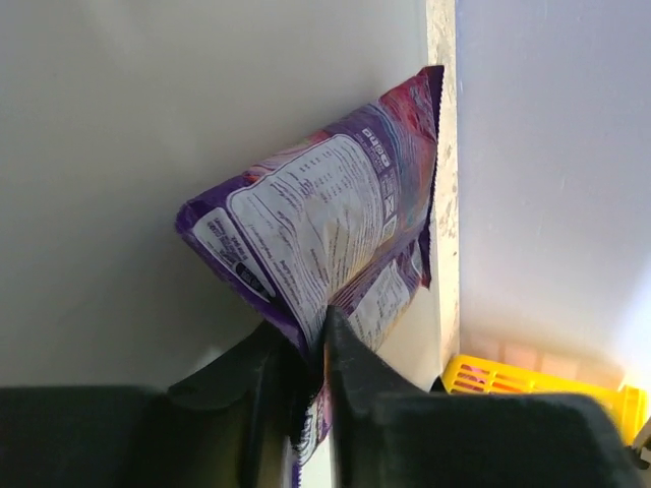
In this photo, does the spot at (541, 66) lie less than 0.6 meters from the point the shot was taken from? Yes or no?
yes

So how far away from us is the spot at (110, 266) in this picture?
0.097 meters

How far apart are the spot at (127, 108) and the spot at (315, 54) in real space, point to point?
0.079 meters

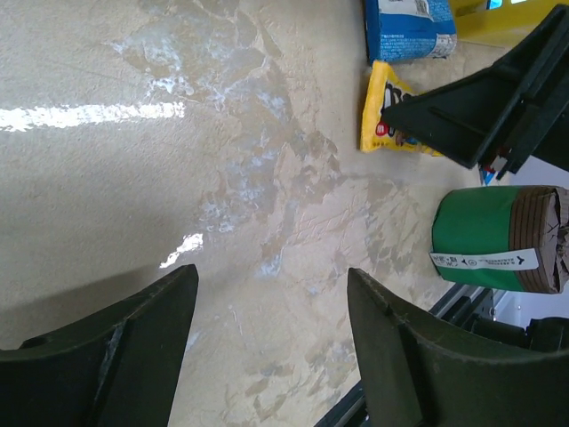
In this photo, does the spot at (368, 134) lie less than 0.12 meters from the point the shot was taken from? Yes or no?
no

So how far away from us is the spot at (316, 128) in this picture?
0.241 meters

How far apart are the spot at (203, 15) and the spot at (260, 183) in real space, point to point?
0.094 meters

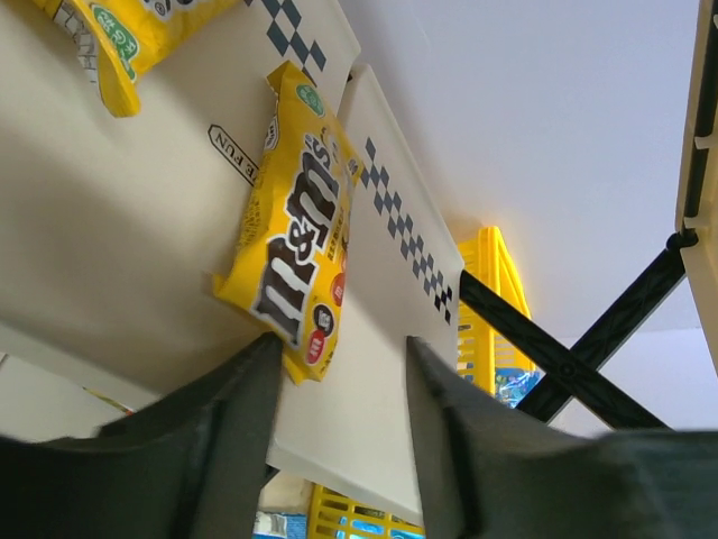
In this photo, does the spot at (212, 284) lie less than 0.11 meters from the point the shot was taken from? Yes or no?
no

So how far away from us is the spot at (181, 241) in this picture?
0.132 meters

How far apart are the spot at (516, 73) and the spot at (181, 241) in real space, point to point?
0.402 meters

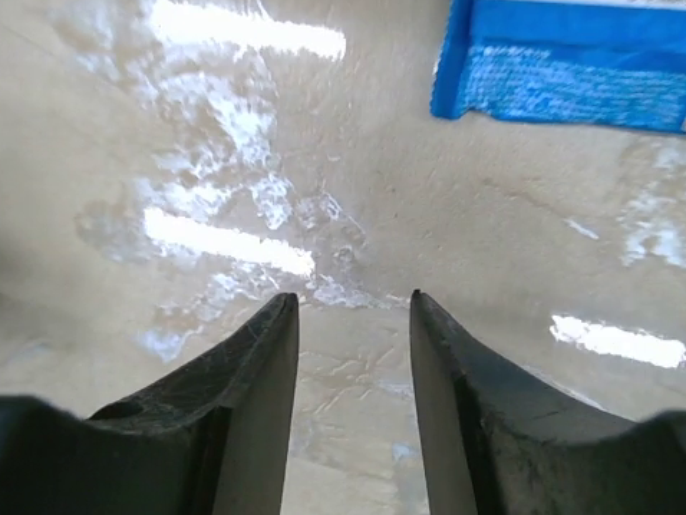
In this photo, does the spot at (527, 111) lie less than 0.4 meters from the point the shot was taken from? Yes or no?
yes

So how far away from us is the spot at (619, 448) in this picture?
0.038 meters

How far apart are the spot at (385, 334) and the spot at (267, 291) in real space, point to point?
0.050 meters

